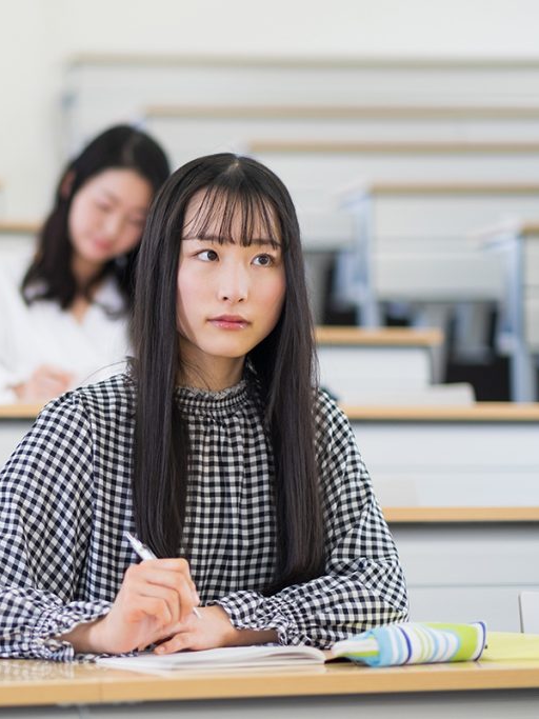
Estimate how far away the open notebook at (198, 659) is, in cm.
239.3
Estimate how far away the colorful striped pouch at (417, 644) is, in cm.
242.4
